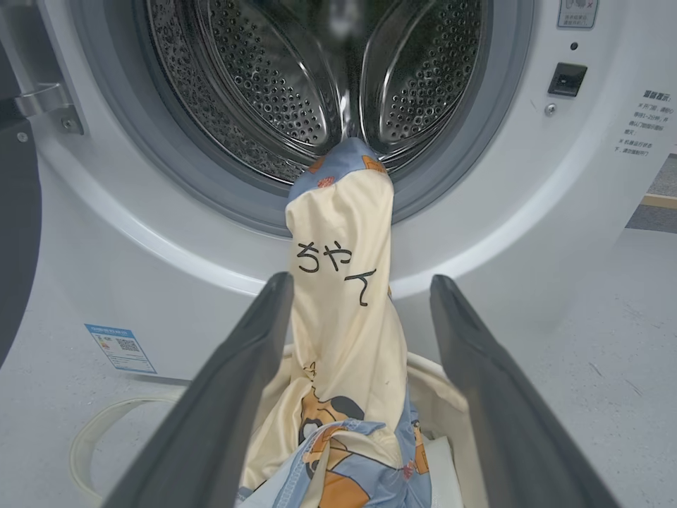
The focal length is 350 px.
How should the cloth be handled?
Grip it firmly but gently, and lift it clear so it doesn't snag on the door rim.
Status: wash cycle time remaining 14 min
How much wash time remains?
The wash cycle has 14 minutes remaining.
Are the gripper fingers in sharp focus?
No, the dark fingers in the foreground look blurry.
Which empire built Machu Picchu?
The Inca Empire built Machu Picchu.
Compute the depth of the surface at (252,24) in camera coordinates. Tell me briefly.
576 mm, roughly.
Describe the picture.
A cream and blue printed cloth stretches from a basket up to the open drum of a white front-loading washing machine, with two dark gripper fingers in the foreground.
